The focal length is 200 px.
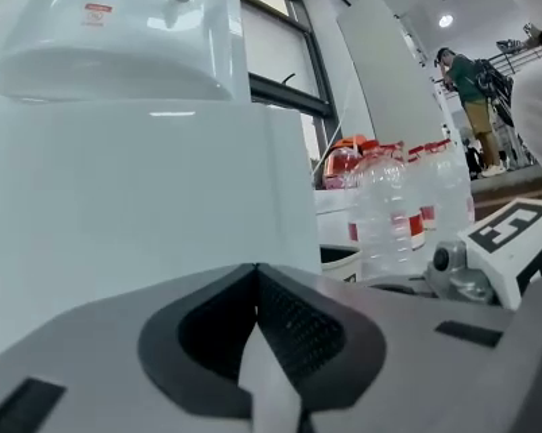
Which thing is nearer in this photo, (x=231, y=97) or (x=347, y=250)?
(x=231, y=97)

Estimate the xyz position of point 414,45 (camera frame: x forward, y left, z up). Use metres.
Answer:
(1.063, -1.194, 1.256)

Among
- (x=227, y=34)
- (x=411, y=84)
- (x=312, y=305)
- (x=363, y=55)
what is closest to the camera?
(x=312, y=305)

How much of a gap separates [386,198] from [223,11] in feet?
2.085

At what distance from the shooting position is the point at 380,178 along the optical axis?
59.4cm

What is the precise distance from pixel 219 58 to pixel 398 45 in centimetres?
147.3

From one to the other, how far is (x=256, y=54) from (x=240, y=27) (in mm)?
1113

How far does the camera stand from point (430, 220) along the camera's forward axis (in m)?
0.731

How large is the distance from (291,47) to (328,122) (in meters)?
0.674

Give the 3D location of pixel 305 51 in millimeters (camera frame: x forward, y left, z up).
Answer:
(1344, -325, 1360)

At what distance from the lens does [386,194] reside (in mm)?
594

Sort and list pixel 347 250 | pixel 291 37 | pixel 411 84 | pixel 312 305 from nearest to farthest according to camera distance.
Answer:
1. pixel 312 305
2. pixel 347 250
3. pixel 411 84
4. pixel 291 37

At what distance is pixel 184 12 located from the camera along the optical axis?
0.570 ft

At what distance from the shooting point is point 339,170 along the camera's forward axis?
43.20 inches

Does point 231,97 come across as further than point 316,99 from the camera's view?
No

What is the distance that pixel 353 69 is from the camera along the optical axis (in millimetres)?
1179

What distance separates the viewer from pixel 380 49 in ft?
3.297

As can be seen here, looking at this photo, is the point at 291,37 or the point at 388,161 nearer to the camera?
the point at 388,161

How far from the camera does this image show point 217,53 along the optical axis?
0.198 meters

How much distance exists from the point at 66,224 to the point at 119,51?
0.598ft

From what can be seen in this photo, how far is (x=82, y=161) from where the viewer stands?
0.354 feet

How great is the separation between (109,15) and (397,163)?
753 millimetres

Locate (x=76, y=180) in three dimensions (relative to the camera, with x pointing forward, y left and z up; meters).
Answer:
(0.108, 0.139, 0.018)
